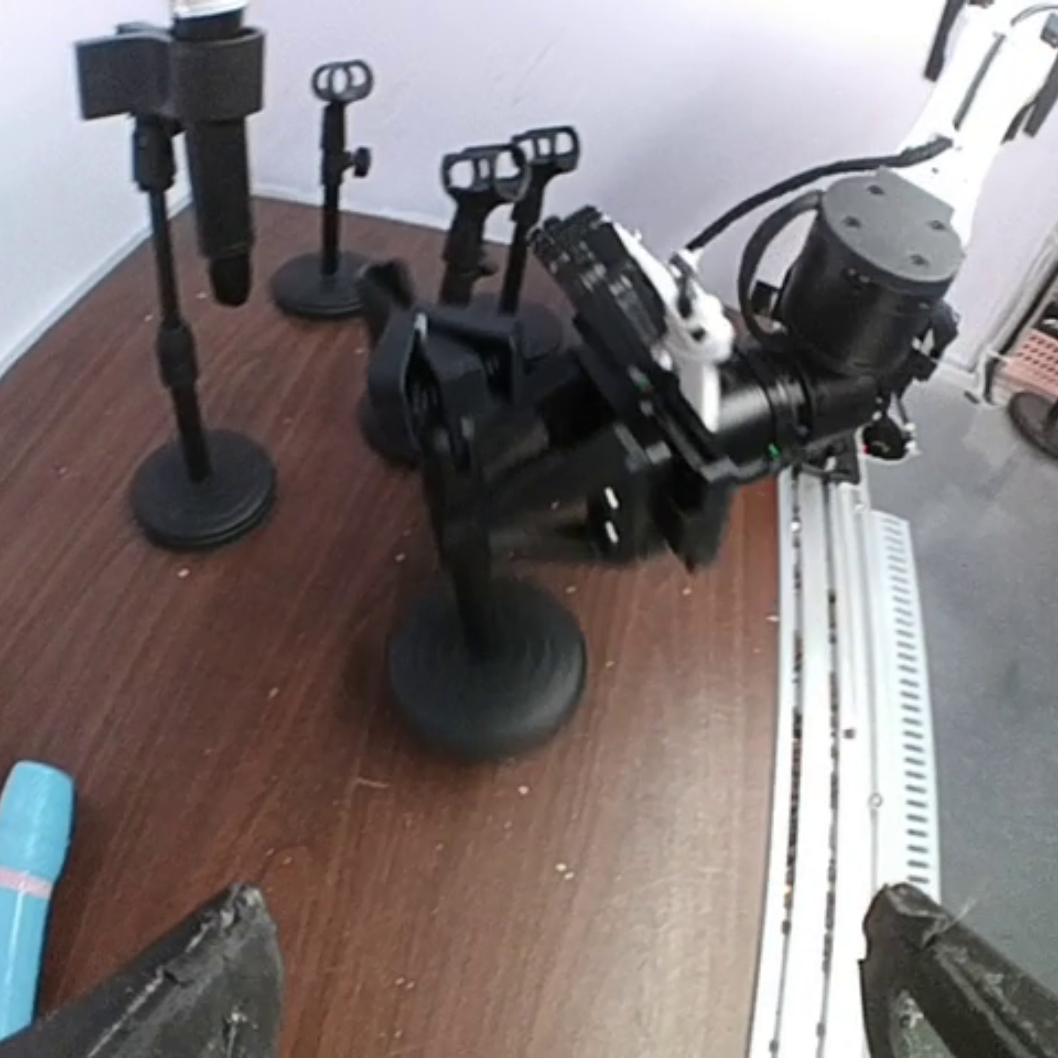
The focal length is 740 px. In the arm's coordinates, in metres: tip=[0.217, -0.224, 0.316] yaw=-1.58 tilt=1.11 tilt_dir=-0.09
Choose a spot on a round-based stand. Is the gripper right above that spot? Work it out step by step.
Round-based stand: pixel (483, 706)
Going straight down, the gripper lands at: (473, 1023)
Gap right in the picture ≈ -0.007 m
Gap up in the picture ≈ 0.154 m
Picture right, in the arm's axes = (cos(yaw), sin(yaw)) = (cos(-1.58), sin(-1.58)) = (-0.009, -1.000)
Picture up, in the arm's axes = (-sin(yaw), cos(yaw)) = (1.000, -0.009)
Move = gap right × picture right + gap up × picture up = -0.007 × (-0.009, -1.000) + 0.154 × (1.000, -0.009) = (0.154, 0.006) m
Target = tip + move = (0.217, -0.224) + (0.154, 0.006) = (0.371, -0.218) m
Length of the move = √(0.154² + 0.006²) = 0.154 m
Lined up (within 0.02 m)? 0.154 ≥ 0.02, so no
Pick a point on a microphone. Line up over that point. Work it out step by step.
Microphone: pixel (31, 825)
Going straight down, the gripper lands at: (473, 1023)
Gap right in the picture ≈ -0.244 m
Gap up in the picture ≈ 0.058 m
Picture right, in the arm's axes = (cos(yaw), sin(yaw)) = (cos(-1.58), sin(-1.58)) = (-0.009, -1.000)
Picture up, in the arm's axes = (-sin(yaw), cos(yaw)) = (1.000, -0.009)
Move = gap right × picture right + gap up × picture up = -0.244 × (-0.009, -1.000) + 0.058 × (1.000, -0.009) = (0.060, 0.243) m
Target = tip + move = (0.217, -0.224) + (0.060, 0.243) = (0.277, 0.019) m
Length of the move = √(0.060² + 0.243²) = 0.250 m
Lined up to begin with (within 0.02 m)? 0.250 ≥ 0.02, so no
